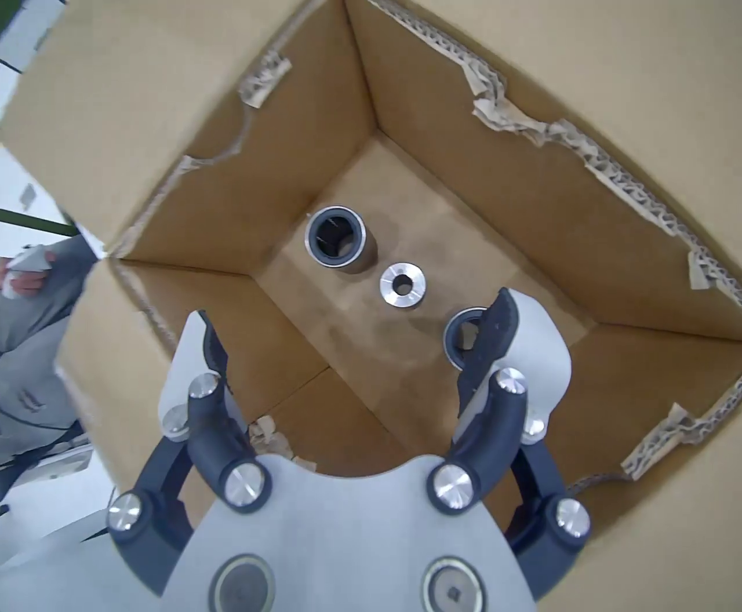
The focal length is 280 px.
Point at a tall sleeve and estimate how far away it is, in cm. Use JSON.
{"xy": [356, 257], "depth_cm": 22.2}
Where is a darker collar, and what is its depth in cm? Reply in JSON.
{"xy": [448, 342], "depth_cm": 20.8}
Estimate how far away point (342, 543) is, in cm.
5.0
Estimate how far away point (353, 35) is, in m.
0.18
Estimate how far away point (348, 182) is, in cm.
29.5
